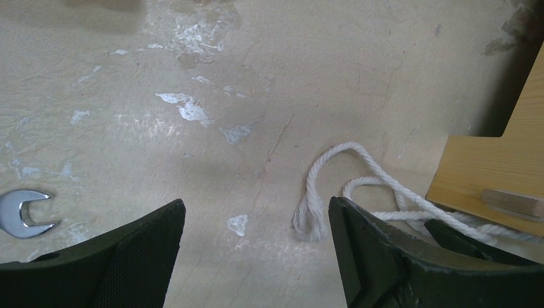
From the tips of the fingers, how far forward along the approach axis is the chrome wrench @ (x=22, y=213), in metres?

Around 0.011m

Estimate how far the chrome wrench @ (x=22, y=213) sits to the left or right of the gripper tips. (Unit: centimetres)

Left 15.9cm

